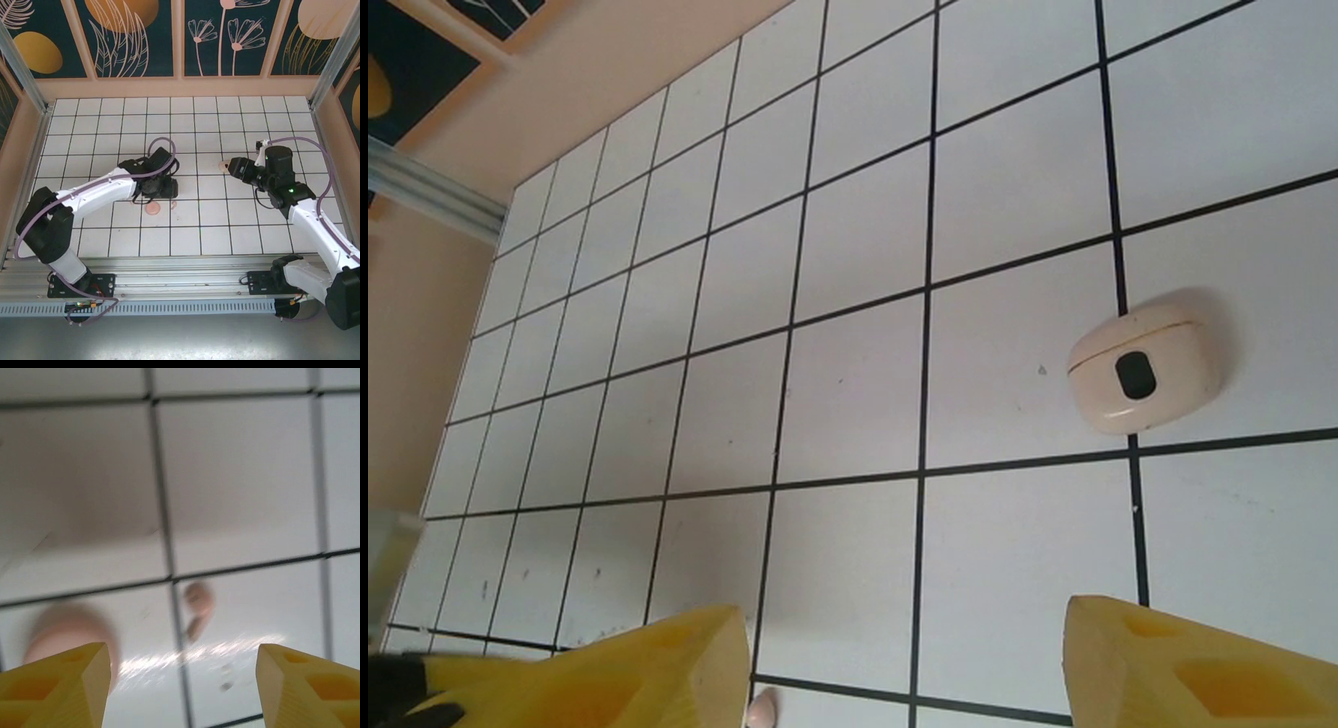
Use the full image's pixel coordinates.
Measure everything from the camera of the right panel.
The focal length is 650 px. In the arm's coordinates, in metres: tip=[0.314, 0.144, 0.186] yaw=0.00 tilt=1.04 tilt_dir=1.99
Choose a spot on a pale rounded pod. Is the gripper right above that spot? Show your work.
Pale rounded pod: pixel (1142, 372)
Where the gripper would land: (1188, 667)
Error right in the picture ≈ 0.010 m, after correcting for the viewing angle (in raw pixels, the point is left of the landing spot)
Error up in the picture ≈ 0.100 m
Picture right, in the arm's axes = (cos(yaw), sin(yaw)) = (cos(0.00), sin(0.00)) = (1.000, 0.000)
Picture up, in the arm's axes = (-sin(yaw), cos(yaw)) = (0.000, 1.000)
Move = error right × picture right + error up × picture up = 0.010 × (1.000, 0.000) + 0.100 × (0.000, 1.000) = (0.010, 0.100) m
Target = tip + move = (0.314, 0.144) + (0.010, 0.100) = (0.324, 0.244) m
Distance to move = √(0.010² + 0.100²) = 0.100 m
Lined up (within 0.02 m)? 0.100 ≥ 0.02, so no
